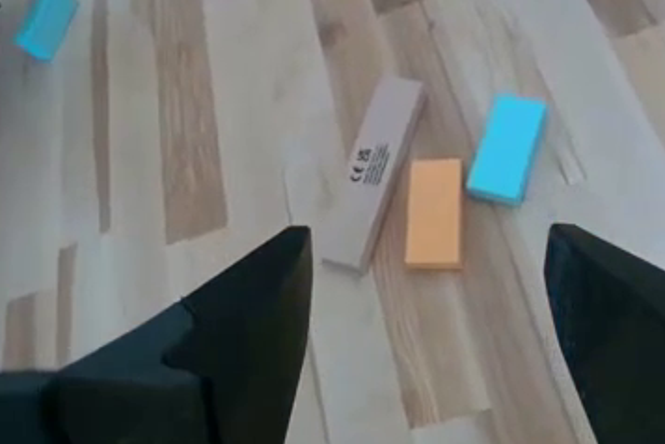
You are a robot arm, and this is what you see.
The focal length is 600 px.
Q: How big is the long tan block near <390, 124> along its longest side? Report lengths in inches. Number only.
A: 4.9
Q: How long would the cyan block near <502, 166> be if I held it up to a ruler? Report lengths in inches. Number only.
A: 2.5
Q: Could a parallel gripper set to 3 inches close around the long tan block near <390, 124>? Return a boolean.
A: true
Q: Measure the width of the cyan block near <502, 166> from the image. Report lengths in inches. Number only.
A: 1.2
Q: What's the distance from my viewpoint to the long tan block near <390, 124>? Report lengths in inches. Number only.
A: 14.7
